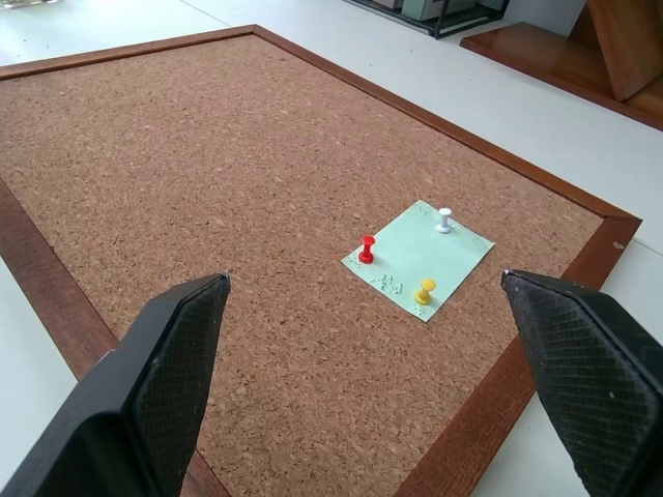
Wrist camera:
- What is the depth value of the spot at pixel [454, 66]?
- about 442 millimeters
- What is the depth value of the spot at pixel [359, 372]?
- about 160 millimeters
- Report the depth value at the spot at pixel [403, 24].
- about 528 millimeters
